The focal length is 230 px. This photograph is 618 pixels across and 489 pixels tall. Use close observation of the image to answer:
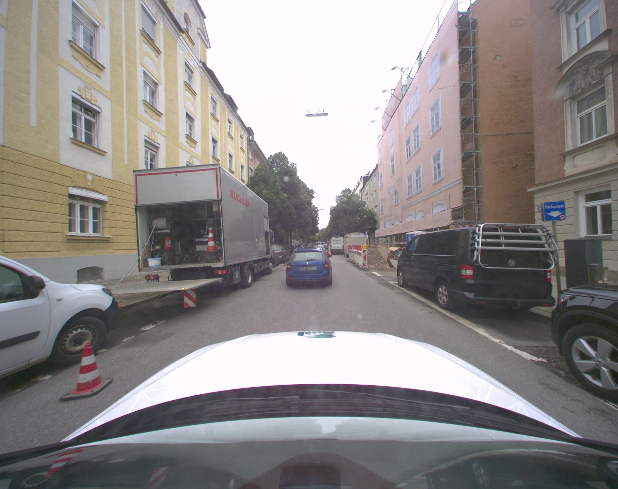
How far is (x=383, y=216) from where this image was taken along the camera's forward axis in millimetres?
31016

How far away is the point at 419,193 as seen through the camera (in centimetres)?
1949

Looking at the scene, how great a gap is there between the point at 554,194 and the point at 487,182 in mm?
4368

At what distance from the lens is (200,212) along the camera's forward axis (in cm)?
909

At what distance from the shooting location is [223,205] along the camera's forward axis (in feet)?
22.3

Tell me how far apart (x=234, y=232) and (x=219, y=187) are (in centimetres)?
151

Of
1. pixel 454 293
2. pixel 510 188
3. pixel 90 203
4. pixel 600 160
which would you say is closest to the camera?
pixel 454 293

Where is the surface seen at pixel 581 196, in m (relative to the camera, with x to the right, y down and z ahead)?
(10.09, -1.72, 8.70)

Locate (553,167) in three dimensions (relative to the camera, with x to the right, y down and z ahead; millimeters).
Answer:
(9894, -3057, 9525)

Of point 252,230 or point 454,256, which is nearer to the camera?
point 454,256

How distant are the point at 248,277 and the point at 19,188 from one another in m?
7.79

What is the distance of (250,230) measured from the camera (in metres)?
9.14

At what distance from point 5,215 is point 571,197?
19515mm

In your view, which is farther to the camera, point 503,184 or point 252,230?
point 503,184

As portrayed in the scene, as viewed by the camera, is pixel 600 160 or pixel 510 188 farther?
pixel 510 188

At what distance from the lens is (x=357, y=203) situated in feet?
132

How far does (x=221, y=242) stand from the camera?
6.79 metres

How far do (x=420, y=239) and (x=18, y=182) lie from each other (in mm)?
12959

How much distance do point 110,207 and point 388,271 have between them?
14387mm

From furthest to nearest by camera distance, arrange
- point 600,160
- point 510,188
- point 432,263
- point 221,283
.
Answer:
point 510,188 > point 600,160 > point 221,283 > point 432,263

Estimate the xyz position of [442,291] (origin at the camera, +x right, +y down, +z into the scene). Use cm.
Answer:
(310, 114, 554)

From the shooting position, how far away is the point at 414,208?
20.7 m

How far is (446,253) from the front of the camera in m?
5.45
